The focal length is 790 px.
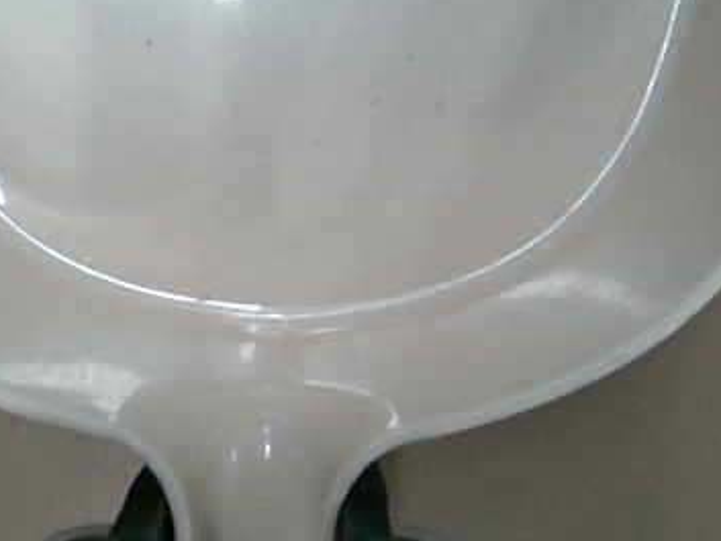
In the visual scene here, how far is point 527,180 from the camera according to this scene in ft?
0.637

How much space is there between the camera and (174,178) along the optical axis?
0.192 meters

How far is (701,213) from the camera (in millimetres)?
164

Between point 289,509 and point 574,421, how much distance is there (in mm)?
101

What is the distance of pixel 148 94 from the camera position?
0.190m

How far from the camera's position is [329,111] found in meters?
0.192

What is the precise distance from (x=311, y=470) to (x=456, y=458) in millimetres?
81

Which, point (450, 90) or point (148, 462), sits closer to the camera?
point (148, 462)

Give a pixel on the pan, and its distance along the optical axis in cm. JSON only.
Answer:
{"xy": [266, 92], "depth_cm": 19.1}

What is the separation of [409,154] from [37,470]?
13.2 cm

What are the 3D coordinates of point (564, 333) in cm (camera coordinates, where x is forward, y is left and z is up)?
(15.9, -4.0, -1.2)

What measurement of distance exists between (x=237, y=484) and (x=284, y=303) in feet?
0.197

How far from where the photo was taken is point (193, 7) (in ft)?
0.616

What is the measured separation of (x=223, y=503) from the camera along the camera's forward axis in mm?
140

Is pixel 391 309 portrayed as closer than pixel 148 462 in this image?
No

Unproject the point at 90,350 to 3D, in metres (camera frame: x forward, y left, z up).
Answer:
(0.164, 0.057, -0.017)

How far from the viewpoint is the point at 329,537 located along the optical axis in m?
0.139

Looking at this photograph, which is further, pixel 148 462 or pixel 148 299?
pixel 148 299
